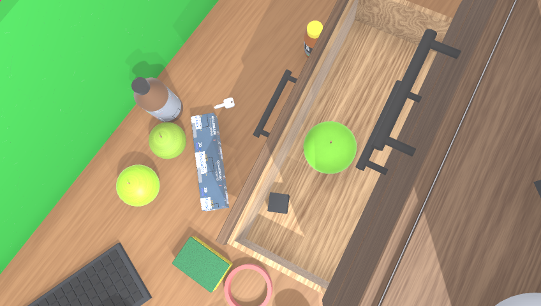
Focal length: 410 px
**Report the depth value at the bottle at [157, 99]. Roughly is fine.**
It's roughly 768 mm from the lens.

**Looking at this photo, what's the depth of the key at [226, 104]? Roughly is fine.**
Its depth is about 872 mm.

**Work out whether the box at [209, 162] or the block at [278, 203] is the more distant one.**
The box is more distant.

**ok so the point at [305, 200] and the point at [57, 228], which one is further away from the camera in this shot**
The point at [57, 228] is more distant.

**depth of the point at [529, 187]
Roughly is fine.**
275 mm.

